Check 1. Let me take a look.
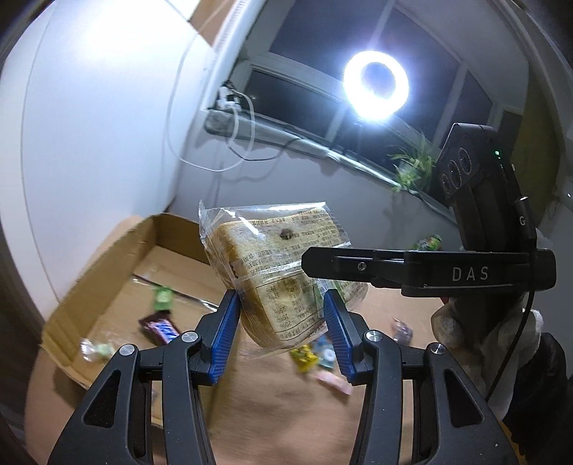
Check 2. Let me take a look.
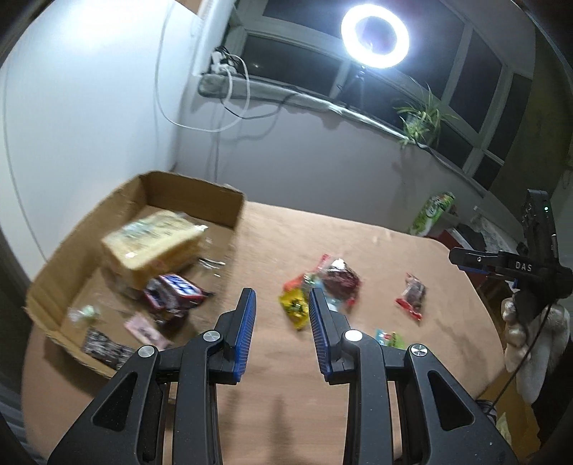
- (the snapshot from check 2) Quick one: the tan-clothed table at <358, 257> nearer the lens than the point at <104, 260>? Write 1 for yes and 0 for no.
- 0
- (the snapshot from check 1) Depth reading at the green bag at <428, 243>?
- 92.0 centimetres.
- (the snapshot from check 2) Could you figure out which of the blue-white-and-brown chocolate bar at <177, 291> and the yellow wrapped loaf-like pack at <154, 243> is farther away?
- The yellow wrapped loaf-like pack.
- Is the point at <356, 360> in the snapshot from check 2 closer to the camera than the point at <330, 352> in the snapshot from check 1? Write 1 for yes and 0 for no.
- 1
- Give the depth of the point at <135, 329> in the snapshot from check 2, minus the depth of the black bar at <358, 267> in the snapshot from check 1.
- 5.3 centimetres.
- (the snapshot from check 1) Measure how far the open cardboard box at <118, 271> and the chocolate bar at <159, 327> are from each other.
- 9.5 centimetres.
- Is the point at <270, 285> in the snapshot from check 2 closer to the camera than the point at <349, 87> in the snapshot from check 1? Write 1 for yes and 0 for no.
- 1
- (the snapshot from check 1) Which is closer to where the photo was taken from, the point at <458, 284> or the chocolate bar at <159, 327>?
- The point at <458, 284>.
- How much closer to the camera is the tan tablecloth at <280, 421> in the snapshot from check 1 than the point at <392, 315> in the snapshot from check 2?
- 11.1 centimetres.
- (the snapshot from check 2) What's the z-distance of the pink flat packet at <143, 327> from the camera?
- 16.6 centimetres.
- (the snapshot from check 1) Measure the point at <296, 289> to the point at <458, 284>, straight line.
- 8.4 centimetres.
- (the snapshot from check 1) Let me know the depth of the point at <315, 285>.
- 13.1 centimetres.
